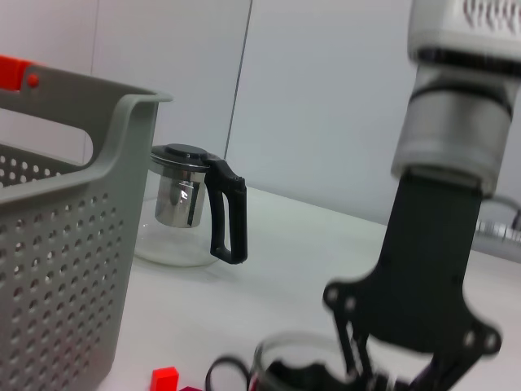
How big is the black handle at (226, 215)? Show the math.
Actual span ~ 10.7 cm
Edges: (225, 161), (227, 262)
Span in pixels = sqrt((227 - 225)**2 + (262 - 161)**2) = 101 px
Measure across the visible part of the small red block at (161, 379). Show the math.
Actual span ~ 1.7 cm
Edges: (152, 379), (177, 379)
Span in pixels = 177 - 152 = 25 px
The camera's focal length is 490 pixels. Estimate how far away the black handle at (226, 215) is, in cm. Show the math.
Distance = focal length * actual span / span in pixels = 490 * 10.7 / 101 = 51.9 cm
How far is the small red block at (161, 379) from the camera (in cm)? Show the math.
Distance = focal length * actual span / span in pixels = 490 * 1.7 / 25 = 33.3 cm
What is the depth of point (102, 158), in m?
0.247
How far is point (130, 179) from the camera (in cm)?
28.5
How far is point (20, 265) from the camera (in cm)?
21.2
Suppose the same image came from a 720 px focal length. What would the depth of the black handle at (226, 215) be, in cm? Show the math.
Distance = focal length * actual span / span in pixels = 720 * 10.7 / 101 = 76.3 cm
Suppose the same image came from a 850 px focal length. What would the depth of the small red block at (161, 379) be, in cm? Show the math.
Distance = focal length * actual span / span in pixels = 850 * 1.7 / 25 = 57.8 cm
